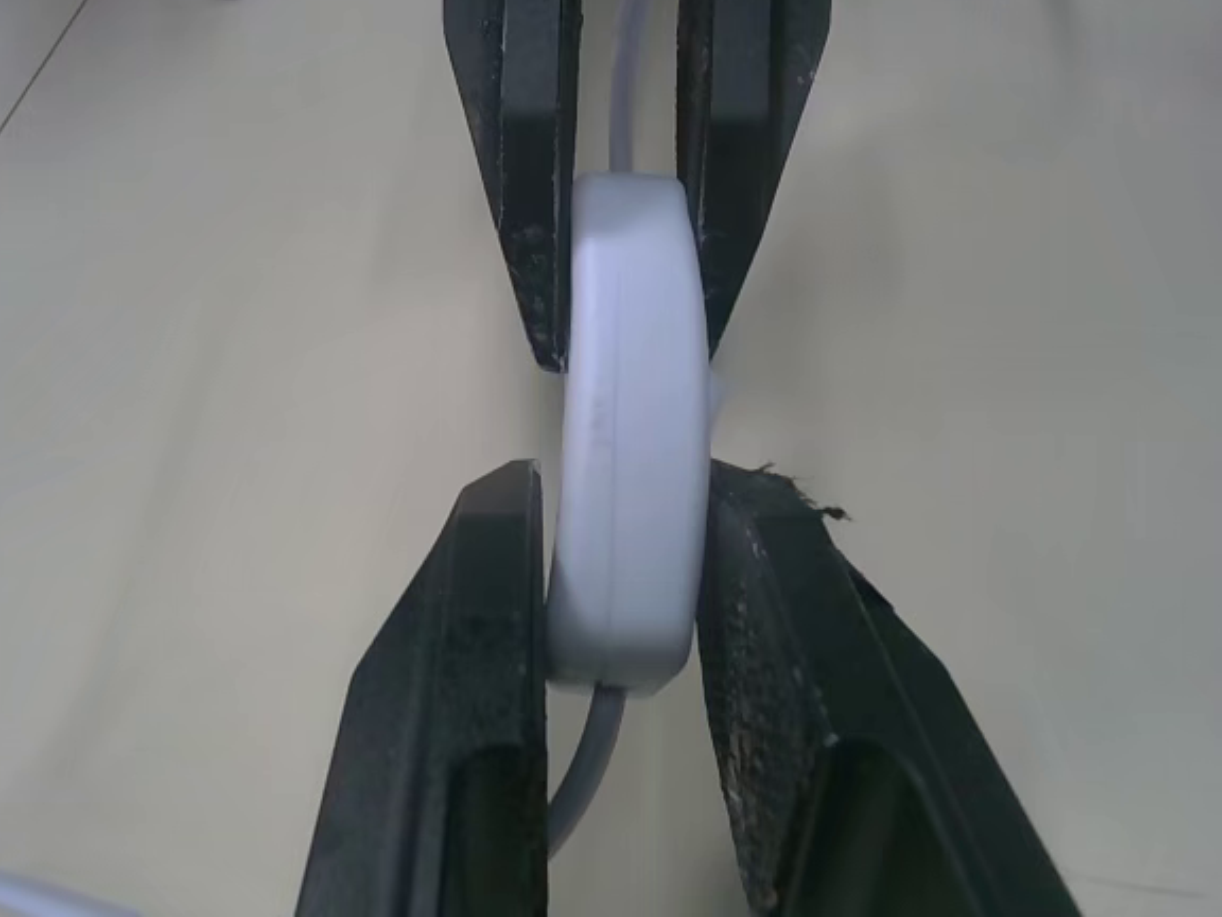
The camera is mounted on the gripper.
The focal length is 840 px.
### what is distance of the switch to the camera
Approx. 7.7 centimeters.

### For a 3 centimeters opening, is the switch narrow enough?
Yes.

